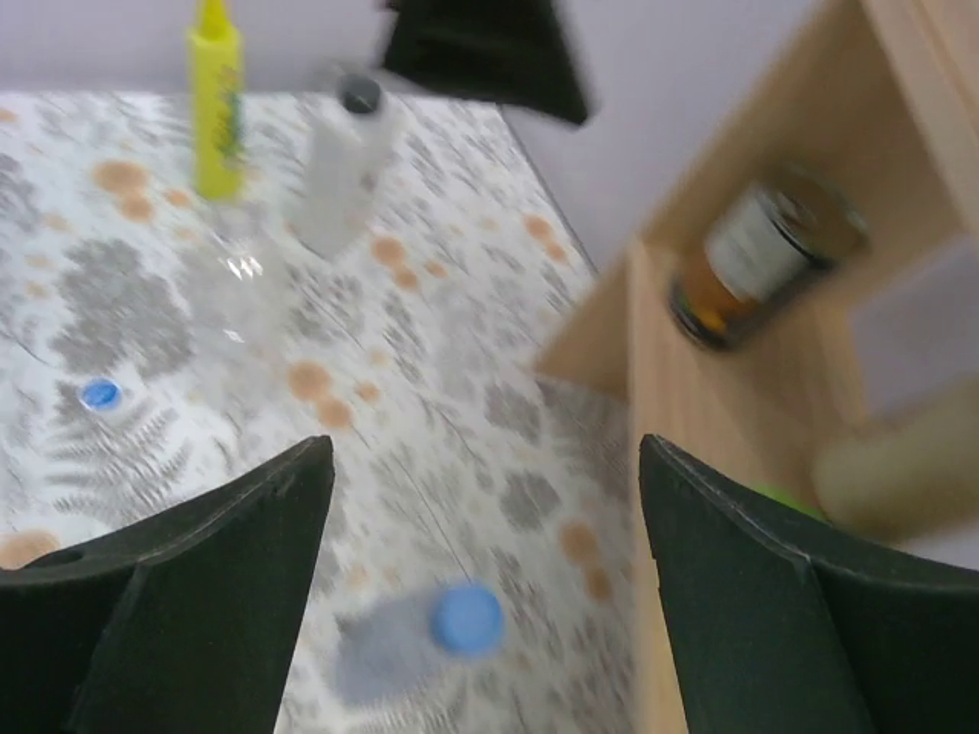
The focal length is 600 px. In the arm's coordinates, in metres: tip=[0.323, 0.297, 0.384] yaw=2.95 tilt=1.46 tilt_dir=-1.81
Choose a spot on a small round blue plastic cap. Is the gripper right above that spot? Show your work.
Small round blue plastic cap: at (467, 620)
Going straight down, the gripper lands at: (322, 656)
Error right in the image ≈ 0.043 m
Error up in the image ≈ -0.010 m (measured parallel to the ground, though from here the point appears above the landing spot)
Image right, in the arm's axes = (cos(yaw), sin(yaw)) = (cos(2.95), sin(2.95)) = (-0.982, 0.190)
Image up, in the arm's axes = (-sin(yaw), cos(yaw)) = (-0.190, -0.982)
Move = error right * image right + error up * image up = 0.043 * (-0.982, 0.190) + (-0.010) * (-0.190, -0.982) = (-0.040, 0.018) m
New position = tip + move = (0.323, 0.297) + (-0.040, 0.018) = (0.283, 0.315) m
Length of the move = sqrt((-0.040)^2 + 0.018^2) = 0.044 m
Lined up (within 0.02 m)? 0.044 >= 0.02, so no
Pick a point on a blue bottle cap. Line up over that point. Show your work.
Blue bottle cap: at (100, 396)
Going straight down, the gripper lands at: (322, 656)
Error right in the image ≈ -0.198 m
Error up in the image ≈ 0.172 m
Image right, in the arm's axes = (cos(yaw), sin(yaw)) = (cos(2.95), sin(2.95)) = (-0.982, 0.190)
Image up, in the arm's axes = (-sin(yaw), cos(yaw)) = (-0.190, -0.982)
Move = error right * image right + error up * image up = -0.198 * (-0.982, 0.190) + 0.172 * (-0.190, -0.982) = (0.162, -0.207) m
New position = tip + move = (0.323, 0.297) + (0.162, -0.207) = (0.485, 0.090) m
Length of the move = sqrt(0.162^2 + (-0.207)^2) = 0.263 m
Lined up before moving (within 0.02 m)? 0.263 >= 0.02, so no
